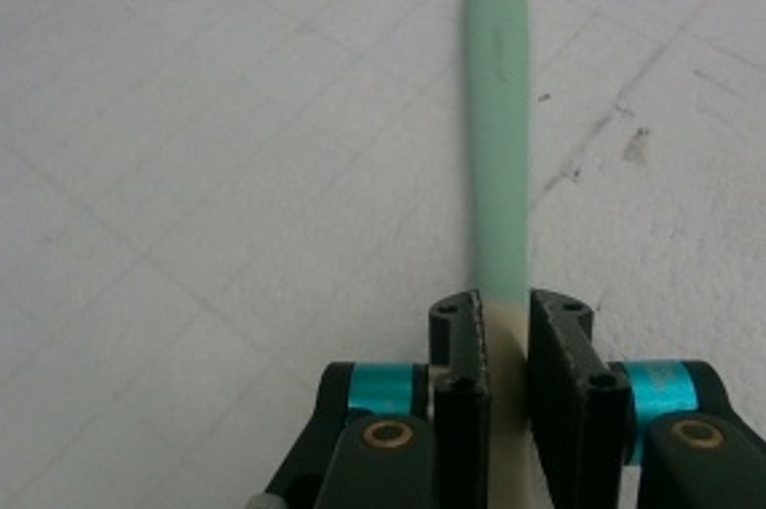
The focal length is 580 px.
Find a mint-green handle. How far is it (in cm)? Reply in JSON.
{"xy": [496, 87], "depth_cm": 14.1}
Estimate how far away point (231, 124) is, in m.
0.138
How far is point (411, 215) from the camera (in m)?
0.127
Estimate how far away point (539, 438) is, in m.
0.089
